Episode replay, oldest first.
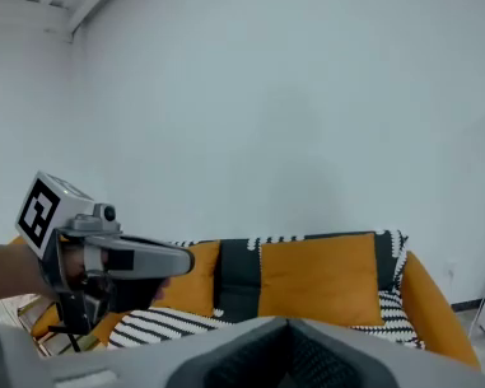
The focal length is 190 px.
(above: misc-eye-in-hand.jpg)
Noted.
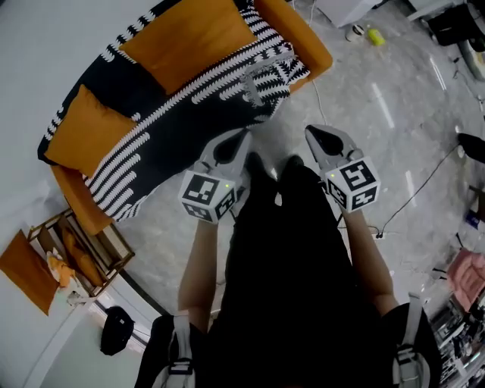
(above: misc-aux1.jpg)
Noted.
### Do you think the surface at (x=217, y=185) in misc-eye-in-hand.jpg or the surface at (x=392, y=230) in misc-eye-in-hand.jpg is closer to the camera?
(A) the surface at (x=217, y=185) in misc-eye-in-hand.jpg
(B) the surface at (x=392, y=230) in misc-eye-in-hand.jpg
B

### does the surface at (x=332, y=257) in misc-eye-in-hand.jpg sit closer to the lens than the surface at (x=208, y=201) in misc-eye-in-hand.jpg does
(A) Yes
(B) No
A

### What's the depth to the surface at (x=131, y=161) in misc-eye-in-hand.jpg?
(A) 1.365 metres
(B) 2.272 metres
A

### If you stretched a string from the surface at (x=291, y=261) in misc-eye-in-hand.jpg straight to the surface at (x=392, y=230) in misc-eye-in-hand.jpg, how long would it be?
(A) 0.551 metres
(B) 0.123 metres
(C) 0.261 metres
A

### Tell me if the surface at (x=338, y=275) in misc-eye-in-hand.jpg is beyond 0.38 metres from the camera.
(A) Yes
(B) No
A

